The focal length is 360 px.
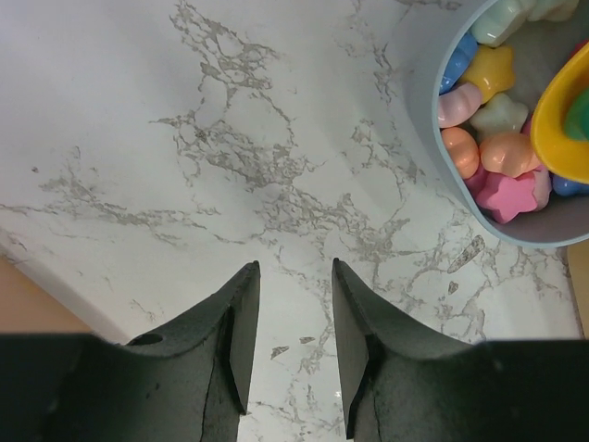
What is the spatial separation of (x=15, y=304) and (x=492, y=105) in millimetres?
259

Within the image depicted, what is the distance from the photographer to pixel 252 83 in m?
0.168

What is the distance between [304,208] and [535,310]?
0.151 meters

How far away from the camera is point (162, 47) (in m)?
0.163

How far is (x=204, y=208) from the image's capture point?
0.193m

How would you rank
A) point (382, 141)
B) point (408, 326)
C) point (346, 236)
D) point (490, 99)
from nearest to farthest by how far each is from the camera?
point (408, 326) → point (490, 99) → point (382, 141) → point (346, 236)

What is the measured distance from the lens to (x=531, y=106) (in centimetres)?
16.2

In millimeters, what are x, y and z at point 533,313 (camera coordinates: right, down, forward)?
(142, 55, 211)

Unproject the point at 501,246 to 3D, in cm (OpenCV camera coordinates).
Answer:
(11.3, 1.4, 19.5)

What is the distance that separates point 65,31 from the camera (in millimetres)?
162

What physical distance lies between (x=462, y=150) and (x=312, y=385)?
17.5 centimetres

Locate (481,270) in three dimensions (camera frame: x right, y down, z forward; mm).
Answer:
(105, 28, 201)

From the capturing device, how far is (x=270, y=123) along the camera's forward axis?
174mm

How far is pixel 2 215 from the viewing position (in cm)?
19.8

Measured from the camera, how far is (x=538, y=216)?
0.161 m

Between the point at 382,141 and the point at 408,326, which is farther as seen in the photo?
the point at 382,141

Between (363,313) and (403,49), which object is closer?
(363,313)

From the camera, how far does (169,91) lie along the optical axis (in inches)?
6.70

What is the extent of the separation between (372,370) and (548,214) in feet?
0.467

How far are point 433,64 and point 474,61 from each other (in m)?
0.021

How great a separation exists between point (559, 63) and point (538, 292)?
0.123 meters

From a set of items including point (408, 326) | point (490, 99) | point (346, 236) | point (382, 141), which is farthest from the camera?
point (346, 236)
